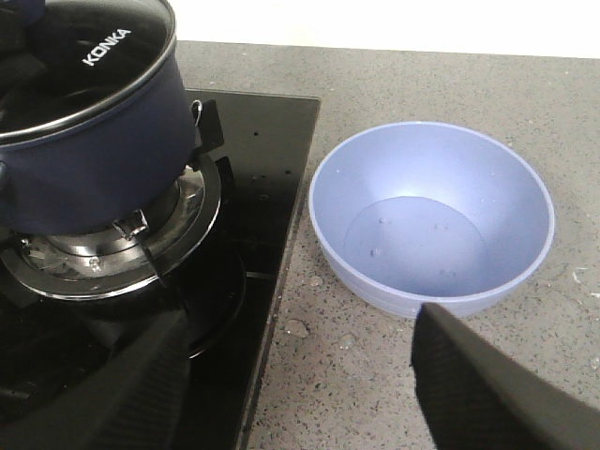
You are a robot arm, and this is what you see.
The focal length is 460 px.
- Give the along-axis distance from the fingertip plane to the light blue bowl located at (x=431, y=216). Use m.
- 0.239 m
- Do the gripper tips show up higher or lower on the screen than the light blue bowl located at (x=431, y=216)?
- Lower
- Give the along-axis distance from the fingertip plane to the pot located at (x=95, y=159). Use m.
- 0.156 m
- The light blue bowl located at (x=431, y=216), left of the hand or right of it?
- Right
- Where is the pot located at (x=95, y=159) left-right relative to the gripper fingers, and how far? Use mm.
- Left by 115 mm
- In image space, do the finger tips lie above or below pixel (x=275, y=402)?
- Above
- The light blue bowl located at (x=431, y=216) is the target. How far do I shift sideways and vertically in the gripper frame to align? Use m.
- Right by 0.104 m, down by 0.057 m
